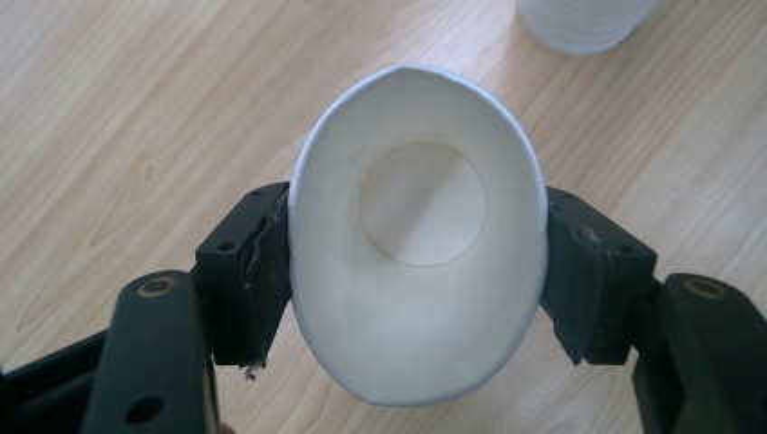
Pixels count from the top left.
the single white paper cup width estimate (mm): 61
